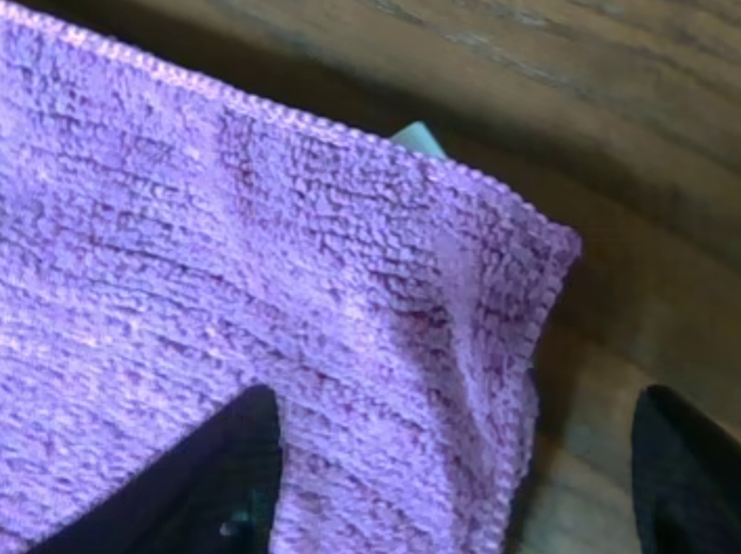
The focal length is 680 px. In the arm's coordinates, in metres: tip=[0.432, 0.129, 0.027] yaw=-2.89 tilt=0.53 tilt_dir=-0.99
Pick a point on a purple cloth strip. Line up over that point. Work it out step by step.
Purple cloth strip: pixel (101, 243)
Going straight down, the gripper lands at: (472, 405)
Gap right in the image ≈ -0.074 m
Gap up in the image ≈ 0.027 m
Image right, in the arm's axes = (cos(yaw), sin(yaw)) = (cos(-2.89), sin(-2.89)) = (-0.969, -0.249)
Image up, in the arm's axes = (-sin(yaw), cos(yaw)) = (0.249, -0.969)
Move = gap right × image right + gap up × image up = -0.074 × (-0.969, -0.249) + 0.027 × (0.249, -0.969) = (0.078, -0.008) m
Target = tip + move = (0.432, 0.129) + (0.078, -0.008) = (0.510, 0.121) m
Length of the move = √(0.078² + (-0.008)²) = 0.078 m
Lined up already (within 0.02 m)? 0.078 ≥ 0.02, so no
